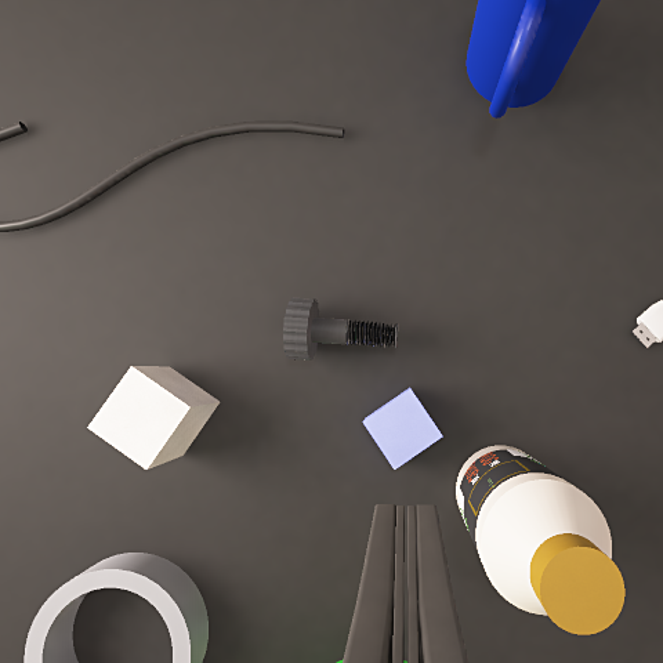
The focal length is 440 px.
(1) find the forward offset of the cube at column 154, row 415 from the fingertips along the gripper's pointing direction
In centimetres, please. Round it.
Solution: 13
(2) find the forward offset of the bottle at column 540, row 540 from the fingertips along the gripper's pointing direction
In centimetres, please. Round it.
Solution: 5
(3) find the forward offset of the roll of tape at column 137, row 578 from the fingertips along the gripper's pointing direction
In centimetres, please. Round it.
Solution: 9
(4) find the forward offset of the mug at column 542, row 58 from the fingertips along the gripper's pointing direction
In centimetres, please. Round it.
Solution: 24
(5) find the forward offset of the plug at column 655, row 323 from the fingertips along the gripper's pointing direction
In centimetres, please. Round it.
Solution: 19
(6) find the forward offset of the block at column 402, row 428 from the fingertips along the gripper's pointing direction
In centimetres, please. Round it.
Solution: 14
